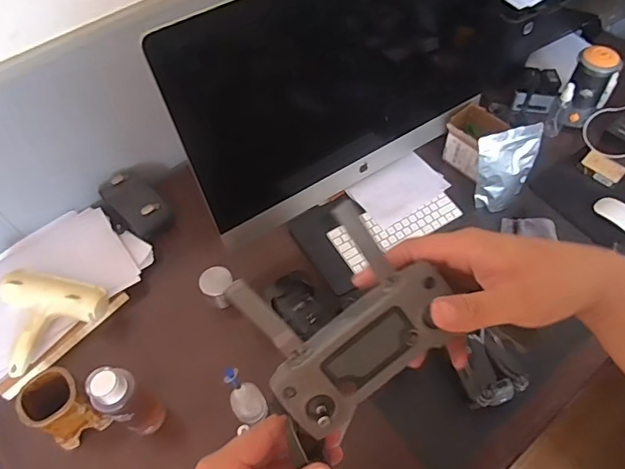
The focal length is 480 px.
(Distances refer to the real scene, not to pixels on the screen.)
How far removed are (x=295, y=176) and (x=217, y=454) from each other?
0.91 metres

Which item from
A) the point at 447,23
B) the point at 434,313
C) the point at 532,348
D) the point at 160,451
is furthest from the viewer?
the point at 447,23

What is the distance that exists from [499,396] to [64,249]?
0.90m

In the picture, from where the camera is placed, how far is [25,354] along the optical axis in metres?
0.89

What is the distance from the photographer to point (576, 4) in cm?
114.0

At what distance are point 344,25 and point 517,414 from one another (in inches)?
46.54

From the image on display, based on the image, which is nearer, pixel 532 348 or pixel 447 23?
pixel 532 348

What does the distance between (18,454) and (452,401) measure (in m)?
0.73

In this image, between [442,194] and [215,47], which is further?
[215,47]

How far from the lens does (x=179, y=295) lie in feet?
3.29

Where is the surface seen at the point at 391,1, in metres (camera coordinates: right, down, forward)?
(0.247, -0.721, 1.506)

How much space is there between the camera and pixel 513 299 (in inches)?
11.50

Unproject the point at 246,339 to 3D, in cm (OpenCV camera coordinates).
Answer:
(-11.6, 18.8, 85.8)

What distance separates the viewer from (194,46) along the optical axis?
135.4cm

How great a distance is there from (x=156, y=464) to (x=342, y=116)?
88.1cm

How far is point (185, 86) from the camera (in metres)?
1.37

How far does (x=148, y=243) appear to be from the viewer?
3.376 ft

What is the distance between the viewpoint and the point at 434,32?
5.094 ft

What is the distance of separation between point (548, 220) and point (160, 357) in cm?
84.5

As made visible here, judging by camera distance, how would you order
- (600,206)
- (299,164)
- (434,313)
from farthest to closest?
(299,164)
(600,206)
(434,313)

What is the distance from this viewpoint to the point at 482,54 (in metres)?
1.35

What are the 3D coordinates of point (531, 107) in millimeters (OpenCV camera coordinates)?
(525, -301, 1129)

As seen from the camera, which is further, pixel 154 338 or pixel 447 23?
pixel 447 23
